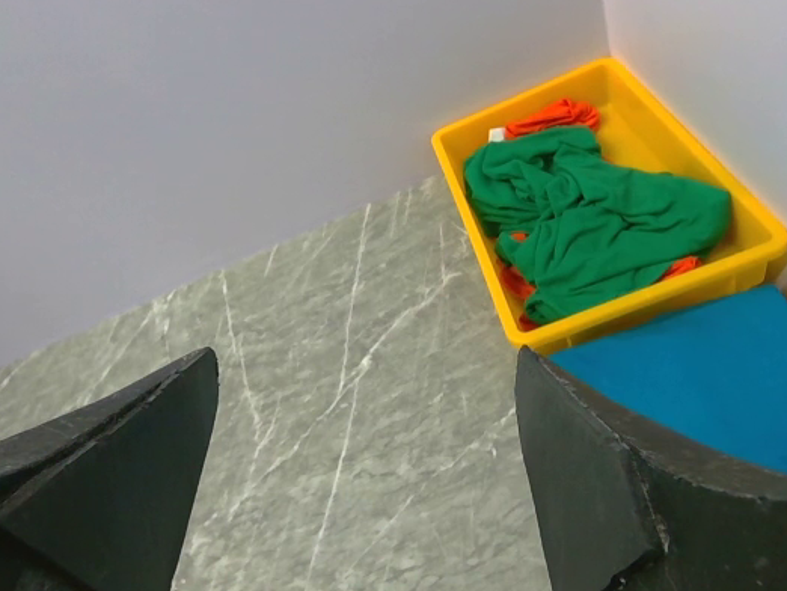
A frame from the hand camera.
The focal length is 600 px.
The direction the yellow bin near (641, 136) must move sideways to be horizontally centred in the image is left.
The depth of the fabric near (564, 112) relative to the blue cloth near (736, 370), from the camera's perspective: farther.
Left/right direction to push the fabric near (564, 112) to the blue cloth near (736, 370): right.
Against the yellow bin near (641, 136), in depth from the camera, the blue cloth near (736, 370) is closer.
